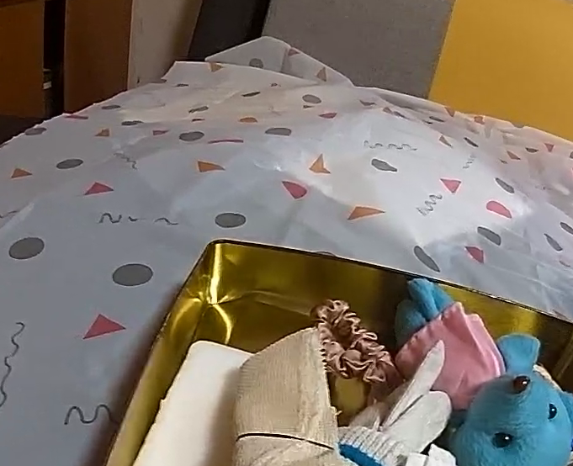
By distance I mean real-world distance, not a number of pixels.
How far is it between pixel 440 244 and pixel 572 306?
0.15 meters

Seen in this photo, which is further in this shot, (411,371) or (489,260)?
(489,260)

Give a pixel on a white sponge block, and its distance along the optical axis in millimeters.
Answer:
(186, 432), 234 millimeters

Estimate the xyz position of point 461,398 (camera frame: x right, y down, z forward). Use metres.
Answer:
(0.094, 0.083, 0.253)

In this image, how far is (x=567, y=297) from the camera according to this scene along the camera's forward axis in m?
0.48

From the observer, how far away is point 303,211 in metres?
0.49

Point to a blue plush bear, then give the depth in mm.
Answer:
(510, 436), 222 mm

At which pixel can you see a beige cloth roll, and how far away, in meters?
[287,449], 0.188 meters

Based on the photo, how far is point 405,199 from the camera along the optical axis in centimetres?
53.3

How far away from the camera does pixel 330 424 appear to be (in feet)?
0.69

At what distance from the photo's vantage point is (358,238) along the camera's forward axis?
18.03 inches

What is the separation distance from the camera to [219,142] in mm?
588

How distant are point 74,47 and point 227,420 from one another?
1240 mm

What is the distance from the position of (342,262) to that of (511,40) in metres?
0.86

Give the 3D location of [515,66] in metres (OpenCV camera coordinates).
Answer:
(0.456, -0.368, 0.955)

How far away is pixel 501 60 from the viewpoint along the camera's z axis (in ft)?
3.15

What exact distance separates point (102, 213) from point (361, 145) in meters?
0.32

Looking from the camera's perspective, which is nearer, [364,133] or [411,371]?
[411,371]

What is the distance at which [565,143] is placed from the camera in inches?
36.90

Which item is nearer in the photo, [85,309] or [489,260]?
[85,309]
